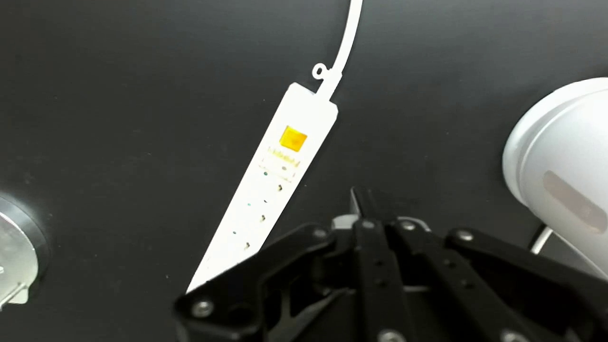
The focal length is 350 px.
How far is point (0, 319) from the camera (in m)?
0.517
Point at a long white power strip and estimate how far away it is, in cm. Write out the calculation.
Pixel: (302, 121)
Edges: (262, 139), (309, 164)
Span in pixels = sqrt((309 - 262)**2 + (164 - 139)**2) = 53 px
Physical span ~ 5.0 cm
Depth = focal length * physical span / span in pixels = 350 * 5.0 / 53 = 33.0 cm
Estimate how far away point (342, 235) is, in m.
0.130
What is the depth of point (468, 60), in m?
0.308
